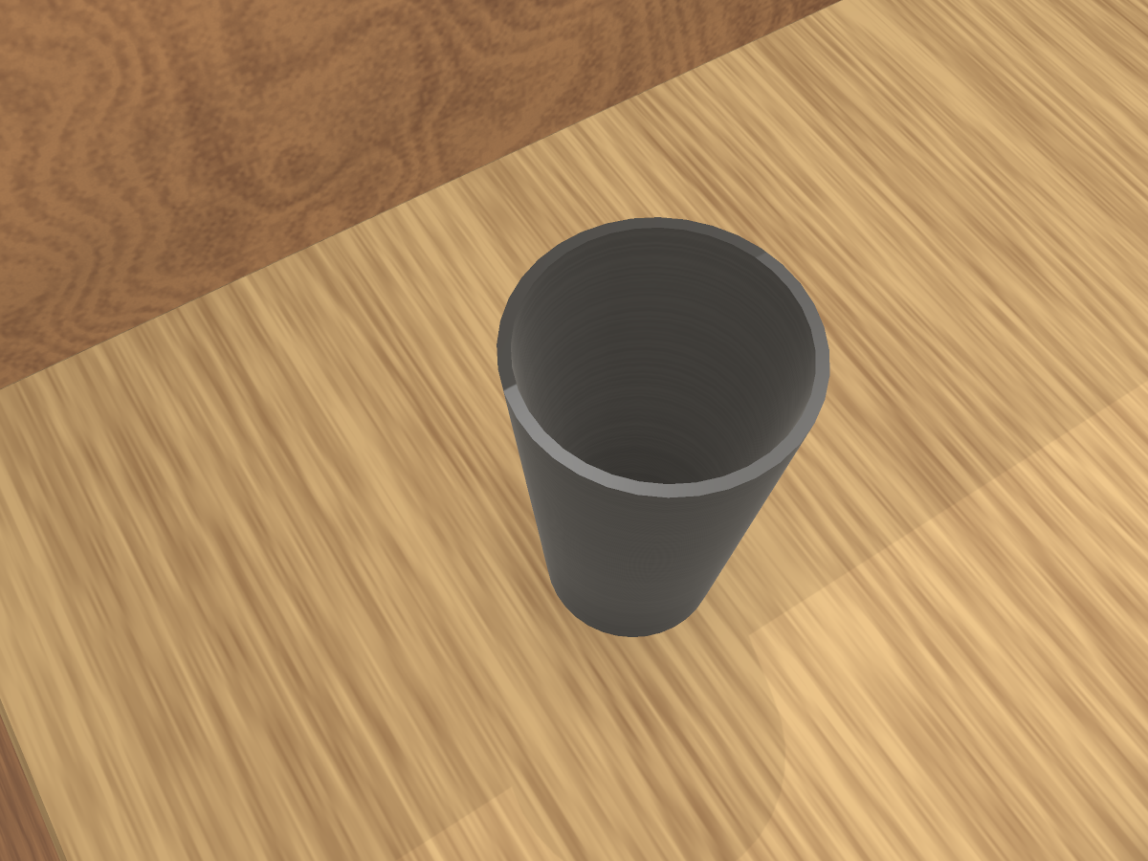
depth of the surface at (514, 420) ... 24.8 cm
depth of the cup near (654, 402) ... 32.1 cm
farther object (the surface at (592, 245) | the surface at (1109, 382)) ... the surface at (1109, 382)
the surface at (722, 339) depth from viewpoint ... 28.9 cm
the surface at (372, 768) camera distance ... 31.7 cm
point-to-point distance the surface at (1109, 382)–the cup near (654, 402) ... 16.5 cm
shallower of the surface at (731, 274) and the surface at (827, 418) ... the surface at (731, 274)
